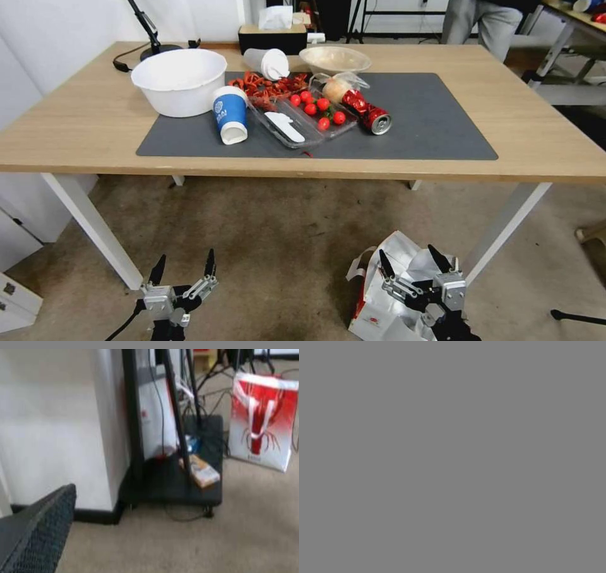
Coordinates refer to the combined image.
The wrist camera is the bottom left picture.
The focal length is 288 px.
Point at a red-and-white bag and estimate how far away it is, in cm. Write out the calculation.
Position in the image: (262, 421)
Endpoints: (230, 418), (293, 426)
Apparent size = sqrt((293 - 230)^2 + (426 - 418)^2) = 64 px
Physical size ≈ 27.9 cm
Distance from the camera = focal length * physical size / apparent size = 288 * 27.9 / 64 = 125.5 cm
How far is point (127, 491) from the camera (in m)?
1.149
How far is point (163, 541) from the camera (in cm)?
105.2
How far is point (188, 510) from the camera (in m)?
1.166
